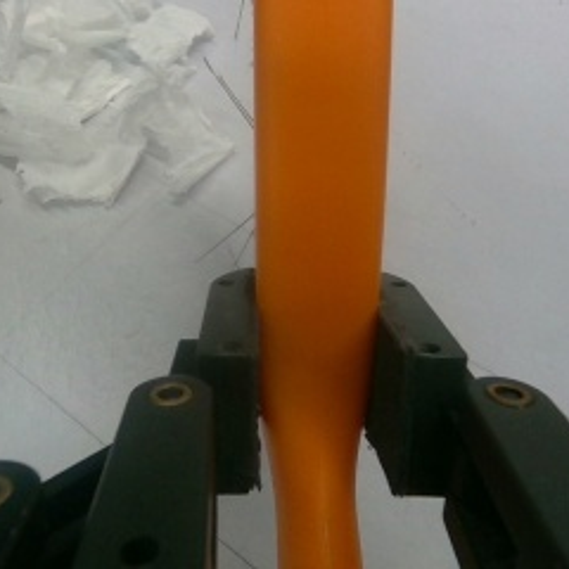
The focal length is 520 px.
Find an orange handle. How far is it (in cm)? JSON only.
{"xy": [323, 39], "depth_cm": 7.8}
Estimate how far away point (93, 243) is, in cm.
19.7
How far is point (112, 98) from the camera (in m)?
0.237
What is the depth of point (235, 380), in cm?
7.7
